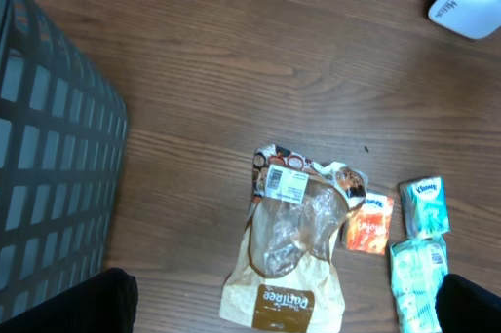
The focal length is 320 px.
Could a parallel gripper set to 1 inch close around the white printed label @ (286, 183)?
No.
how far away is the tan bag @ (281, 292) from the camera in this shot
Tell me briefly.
The depth of the tan bag @ (281, 292) is 0.375 meters.
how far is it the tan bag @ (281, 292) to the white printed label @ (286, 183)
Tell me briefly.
The estimated distance from the white printed label @ (286, 183) to the tan bag @ (281, 292) is 0.129 meters.
